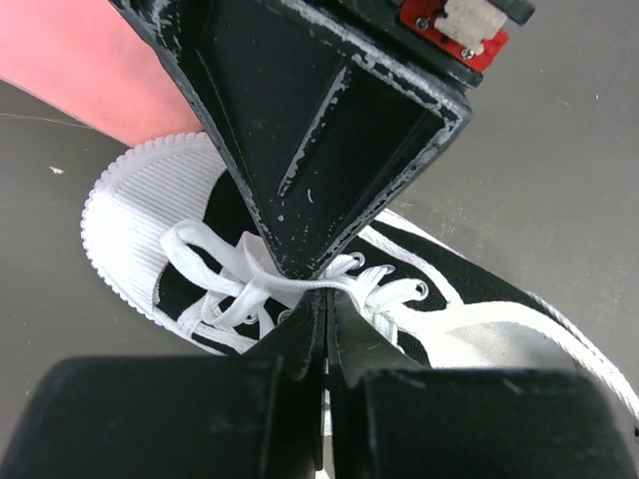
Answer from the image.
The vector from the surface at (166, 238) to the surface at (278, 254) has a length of forty-six millimetres.
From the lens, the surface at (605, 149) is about two hundred thirty-six millimetres away.
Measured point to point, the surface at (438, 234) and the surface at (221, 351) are one hundred thirty-one millimetres apart.
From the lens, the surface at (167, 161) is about one hundred sixty-two millimetres away.
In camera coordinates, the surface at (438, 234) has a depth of two hundred eighteen millimetres.
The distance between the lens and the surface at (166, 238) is one hundred forty millimetres.
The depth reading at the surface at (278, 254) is one hundred twenty-three millimetres.
